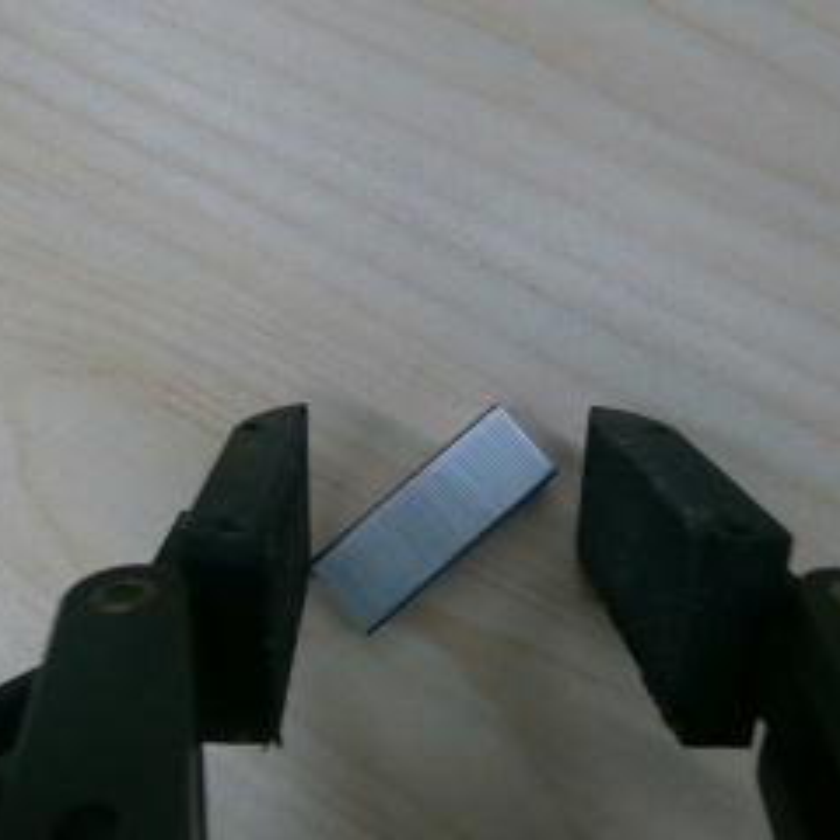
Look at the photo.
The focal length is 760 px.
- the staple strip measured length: 3.4 cm
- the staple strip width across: 1.2 cm
